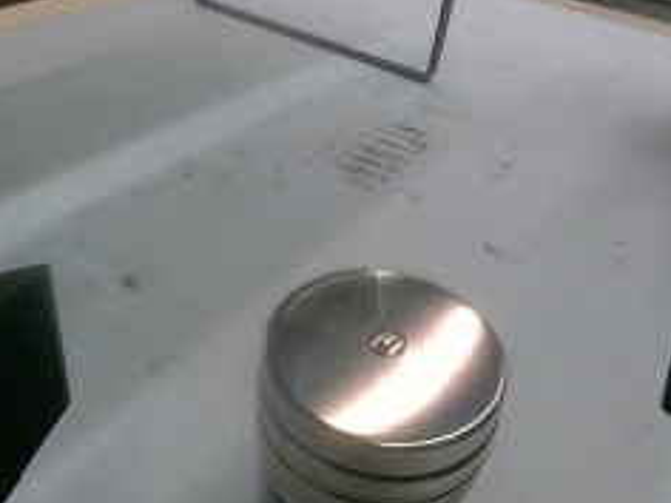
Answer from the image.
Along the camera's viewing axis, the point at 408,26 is 472 millimeters out.
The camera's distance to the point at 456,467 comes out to 93 millimeters.
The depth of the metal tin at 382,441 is 87 millimeters.
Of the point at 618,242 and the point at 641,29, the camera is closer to the point at 618,242.
